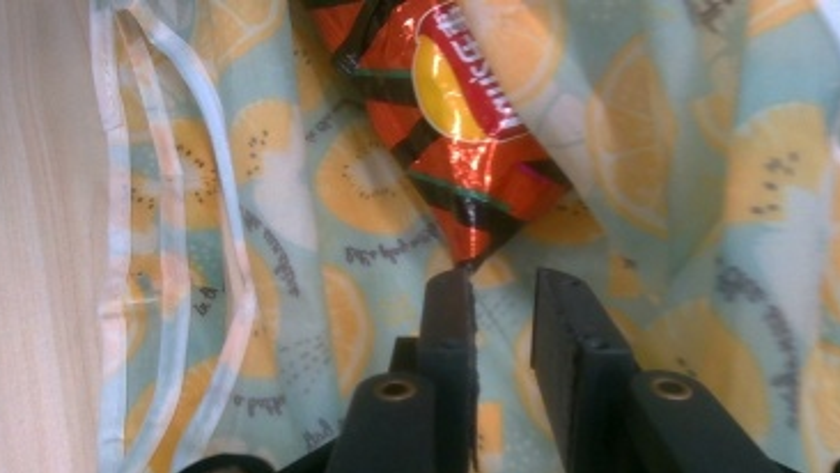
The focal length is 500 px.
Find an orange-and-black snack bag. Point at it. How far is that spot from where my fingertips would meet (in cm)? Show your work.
Where the fingertips would meet: pixel (495, 304), depth ≈ 11.2 cm
Orange-and-black snack bag: pixel (485, 175), depth ≈ 13.5 cm
Ahead = object depth - fingertip depth = 13.5 - 11.2 = 2.3 cm
Right of the fingertips ≈ -0.1 cm
Down from the fingertips ≈ -3.4 cm
Total distance = √(ahead² + right² + down²) = √(2.3² + (-0.1)² + (-3.4)²) = 4.1 cm
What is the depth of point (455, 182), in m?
0.136
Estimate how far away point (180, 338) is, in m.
0.158
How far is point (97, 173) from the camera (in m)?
0.180
